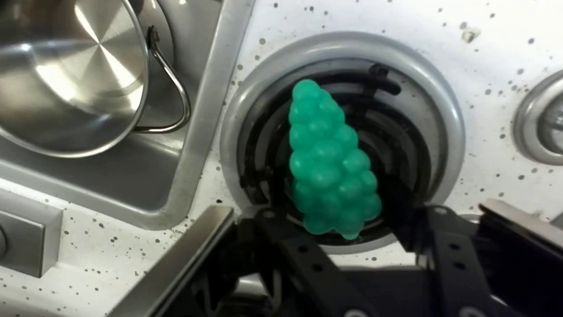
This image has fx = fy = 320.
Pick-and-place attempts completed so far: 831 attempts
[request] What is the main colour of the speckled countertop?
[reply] The speckled countertop is white.
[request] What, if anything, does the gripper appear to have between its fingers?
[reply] A green, bumpy object, like a bunch of grapes
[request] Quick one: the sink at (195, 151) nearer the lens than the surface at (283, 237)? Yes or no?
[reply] No
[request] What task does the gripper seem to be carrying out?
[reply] It seems to be picking up or putting down a bumpy object at the stove burner.
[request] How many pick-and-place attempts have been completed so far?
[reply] So far, 831 attempts have been completed.
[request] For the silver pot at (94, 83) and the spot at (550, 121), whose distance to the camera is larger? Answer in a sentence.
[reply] The silver pot is deeper.
